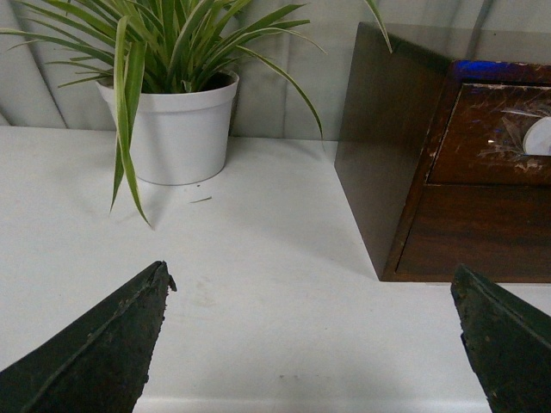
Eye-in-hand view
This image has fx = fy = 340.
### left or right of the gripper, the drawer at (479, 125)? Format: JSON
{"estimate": "right"}

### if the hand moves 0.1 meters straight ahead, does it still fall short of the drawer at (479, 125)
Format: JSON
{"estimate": true}

